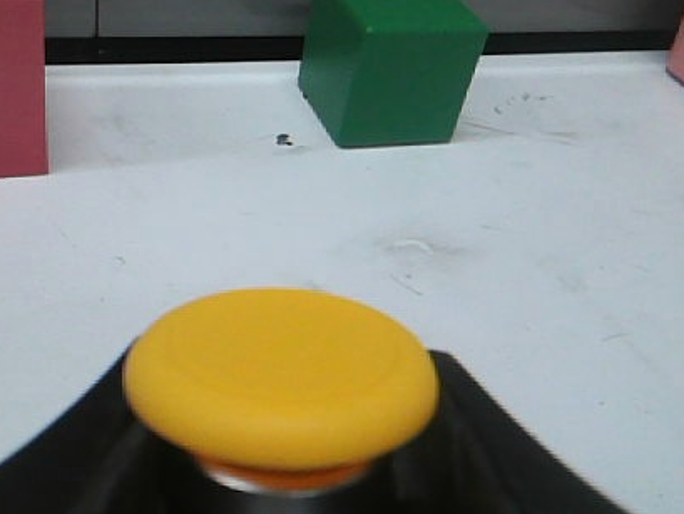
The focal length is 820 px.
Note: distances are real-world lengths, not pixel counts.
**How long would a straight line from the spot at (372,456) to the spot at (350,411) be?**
My estimate is 0.2 in.

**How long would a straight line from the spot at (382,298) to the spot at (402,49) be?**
My estimate is 3.6 in.

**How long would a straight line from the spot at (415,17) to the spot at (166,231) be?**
My estimate is 4.6 in.

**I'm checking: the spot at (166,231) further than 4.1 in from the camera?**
Yes

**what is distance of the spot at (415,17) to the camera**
Approximately 11.2 in.

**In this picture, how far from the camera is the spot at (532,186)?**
It's roughly 12.2 in from the lens.

